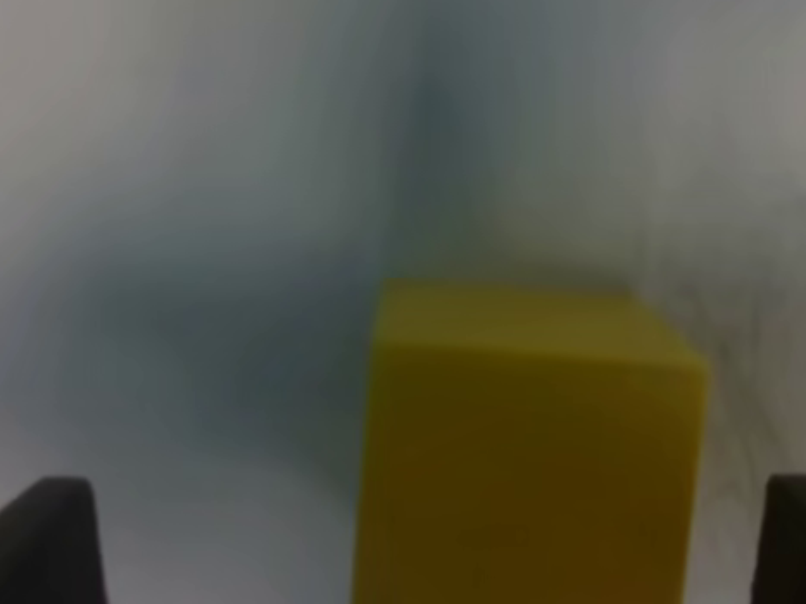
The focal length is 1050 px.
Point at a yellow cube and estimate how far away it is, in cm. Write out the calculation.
Location: (535, 418)
Opposite edges: (364, 467), (693, 493)
Apparent size = sqrt((693 - 364)**2 + (493 - 467)**2) = 330 px
Real size ~ 4.0 cm
Distance from the camera = focal length * real size / apparent size = 1050 * 4.0 / 330 = 12.7 cm
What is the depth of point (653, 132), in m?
0.172
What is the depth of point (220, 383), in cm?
18.0
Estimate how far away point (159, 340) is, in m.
0.179
